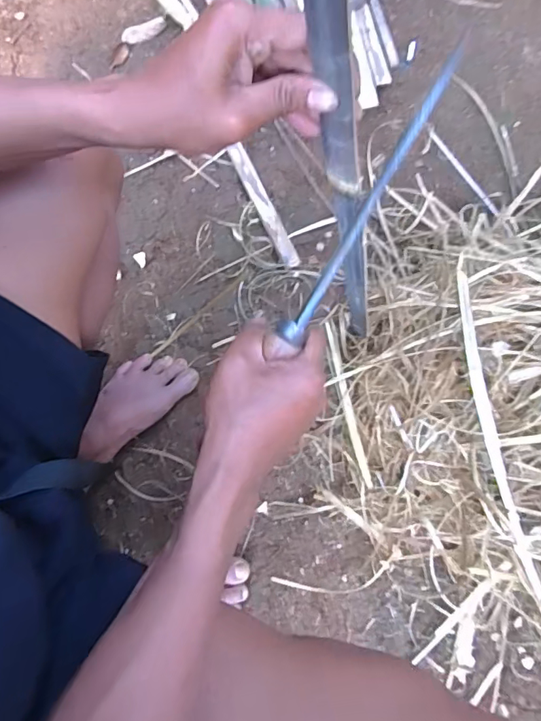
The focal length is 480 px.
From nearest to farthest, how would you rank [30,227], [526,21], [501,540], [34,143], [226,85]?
[226,85] < [34,143] < [30,227] < [501,540] < [526,21]

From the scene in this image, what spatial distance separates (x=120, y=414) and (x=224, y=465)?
0.342 m

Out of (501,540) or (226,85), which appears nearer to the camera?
(226,85)

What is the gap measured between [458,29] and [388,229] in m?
0.401

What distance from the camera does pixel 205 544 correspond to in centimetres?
30.1

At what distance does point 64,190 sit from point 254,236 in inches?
16.06

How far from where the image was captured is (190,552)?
30.0 cm

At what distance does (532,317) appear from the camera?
0.654 metres

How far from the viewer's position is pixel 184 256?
0.714 m

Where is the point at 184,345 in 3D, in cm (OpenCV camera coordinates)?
(-12.6, -2.5, 68.4)

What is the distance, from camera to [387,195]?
768mm

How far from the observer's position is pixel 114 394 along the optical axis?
0.643 metres

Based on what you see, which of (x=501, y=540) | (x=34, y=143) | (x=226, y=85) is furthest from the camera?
(x=501, y=540)

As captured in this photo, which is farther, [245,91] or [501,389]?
[501,389]

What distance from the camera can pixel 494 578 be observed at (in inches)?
25.50

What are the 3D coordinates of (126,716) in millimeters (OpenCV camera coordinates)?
(-78, 183, 278)

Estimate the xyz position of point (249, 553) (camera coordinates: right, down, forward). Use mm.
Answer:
(-32, 242, 667)

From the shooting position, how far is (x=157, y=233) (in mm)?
713

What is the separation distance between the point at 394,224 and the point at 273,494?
442 millimetres

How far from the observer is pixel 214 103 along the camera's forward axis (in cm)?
23.8

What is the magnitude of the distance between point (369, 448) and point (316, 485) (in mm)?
87

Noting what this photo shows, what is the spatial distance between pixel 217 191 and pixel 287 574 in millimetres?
553

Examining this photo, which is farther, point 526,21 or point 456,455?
point 526,21
